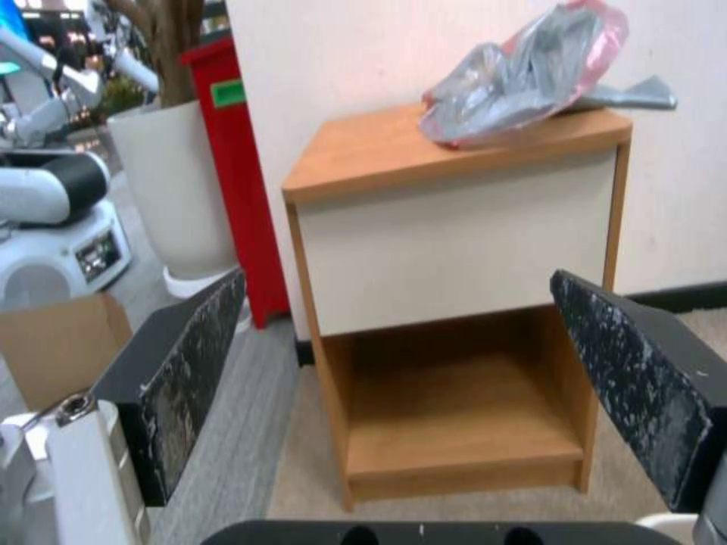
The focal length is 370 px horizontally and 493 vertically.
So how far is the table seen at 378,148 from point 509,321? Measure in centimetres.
It comes to 48.9 centimetres.

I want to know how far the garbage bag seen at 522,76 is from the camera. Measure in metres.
It's about 0.434 metres away.

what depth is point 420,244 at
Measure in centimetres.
Around 44.5 centimetres.

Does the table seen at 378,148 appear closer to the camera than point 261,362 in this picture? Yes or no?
Yes.

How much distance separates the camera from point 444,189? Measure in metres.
0.417 metres from the camera.

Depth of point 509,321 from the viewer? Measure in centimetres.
It's about 80.5 centimetres away.

